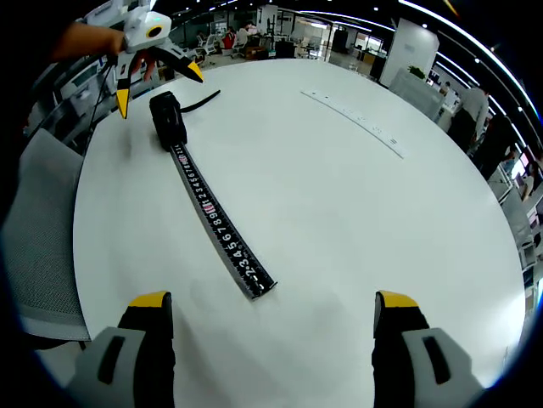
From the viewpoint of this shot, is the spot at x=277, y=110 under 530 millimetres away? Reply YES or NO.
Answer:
YES
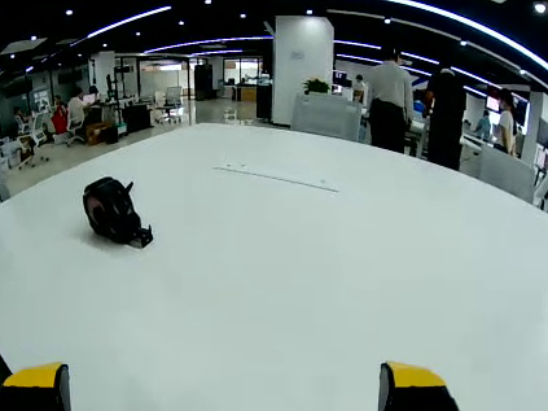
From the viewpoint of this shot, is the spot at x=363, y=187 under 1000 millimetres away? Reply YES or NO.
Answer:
YES
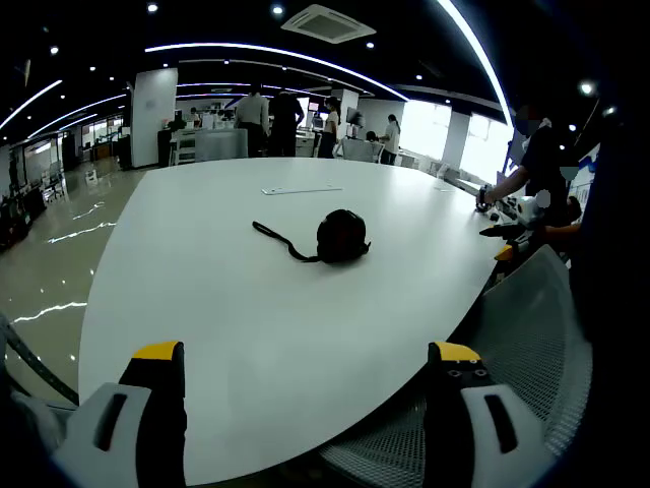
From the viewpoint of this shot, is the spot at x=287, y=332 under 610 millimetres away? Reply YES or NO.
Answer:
YES
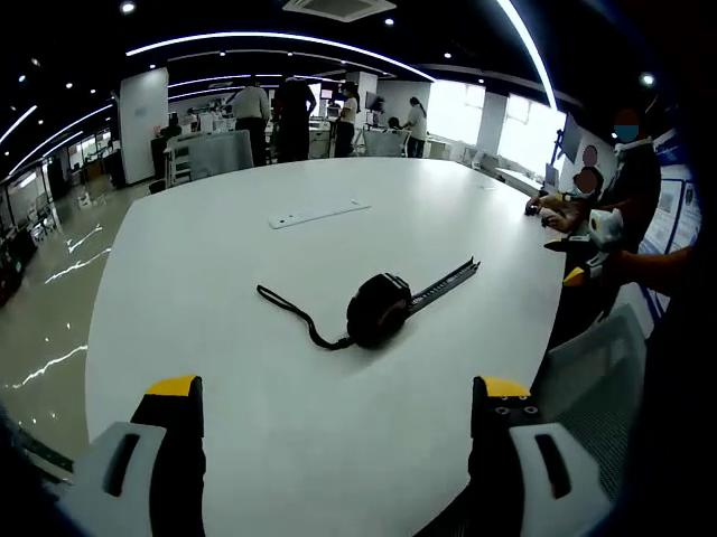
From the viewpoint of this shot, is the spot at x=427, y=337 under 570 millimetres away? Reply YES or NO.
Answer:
YES
